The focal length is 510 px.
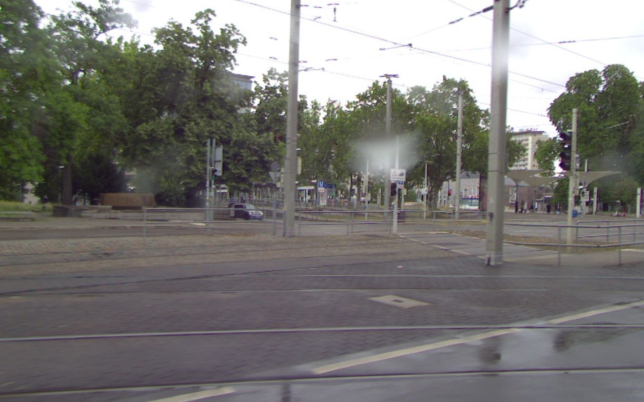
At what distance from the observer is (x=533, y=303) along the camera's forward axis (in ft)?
24.3

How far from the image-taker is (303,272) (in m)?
9.78

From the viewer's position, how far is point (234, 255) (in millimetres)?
12593

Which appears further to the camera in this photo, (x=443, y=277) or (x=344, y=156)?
(x=344, y=156)

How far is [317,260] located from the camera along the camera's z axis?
11.4 meters

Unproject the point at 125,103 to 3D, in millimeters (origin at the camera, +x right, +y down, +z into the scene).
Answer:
(-13704, -6519, 34388)

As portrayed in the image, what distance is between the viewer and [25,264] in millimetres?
10453

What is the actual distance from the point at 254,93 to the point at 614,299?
106ft

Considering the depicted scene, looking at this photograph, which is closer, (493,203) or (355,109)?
(493,203)

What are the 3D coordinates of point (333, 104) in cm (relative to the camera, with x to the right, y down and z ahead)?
(158, -1348, 7405)

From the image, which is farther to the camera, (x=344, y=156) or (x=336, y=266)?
(x=344, y=156)

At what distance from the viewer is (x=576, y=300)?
730 centimetres

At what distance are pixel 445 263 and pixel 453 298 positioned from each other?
12.8ft

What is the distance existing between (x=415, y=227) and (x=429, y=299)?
1617 centimetres

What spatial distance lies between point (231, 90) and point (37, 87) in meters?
12.6

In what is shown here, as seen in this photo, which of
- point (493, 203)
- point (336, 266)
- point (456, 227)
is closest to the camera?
point (336, 266)

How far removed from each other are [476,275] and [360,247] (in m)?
5.16

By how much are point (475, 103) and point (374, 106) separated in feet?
37.0

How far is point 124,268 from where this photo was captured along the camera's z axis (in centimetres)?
961

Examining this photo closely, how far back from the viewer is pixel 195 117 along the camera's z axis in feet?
110

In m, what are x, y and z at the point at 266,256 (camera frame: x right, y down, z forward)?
(-1.37, 1.29, 12.25)

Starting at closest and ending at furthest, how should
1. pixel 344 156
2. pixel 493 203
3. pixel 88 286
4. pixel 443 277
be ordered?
pixel 88 286
pixel 443 277
pixel 493 203
pixel 344 156

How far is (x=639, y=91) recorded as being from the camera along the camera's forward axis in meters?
81.7
